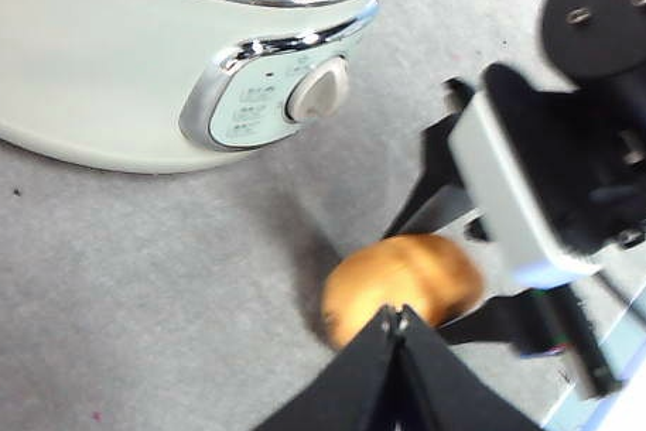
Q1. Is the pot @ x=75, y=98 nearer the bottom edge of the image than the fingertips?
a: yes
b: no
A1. b

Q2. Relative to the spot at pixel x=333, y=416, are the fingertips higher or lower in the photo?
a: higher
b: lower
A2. a

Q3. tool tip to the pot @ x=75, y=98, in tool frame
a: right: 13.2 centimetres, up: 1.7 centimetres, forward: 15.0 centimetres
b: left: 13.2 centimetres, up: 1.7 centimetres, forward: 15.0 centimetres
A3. b

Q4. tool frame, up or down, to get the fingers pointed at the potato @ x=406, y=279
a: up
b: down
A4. b

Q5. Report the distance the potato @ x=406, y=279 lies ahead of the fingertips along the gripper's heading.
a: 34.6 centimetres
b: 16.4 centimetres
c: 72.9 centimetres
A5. b

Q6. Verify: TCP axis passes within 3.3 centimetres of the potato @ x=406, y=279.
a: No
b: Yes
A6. a

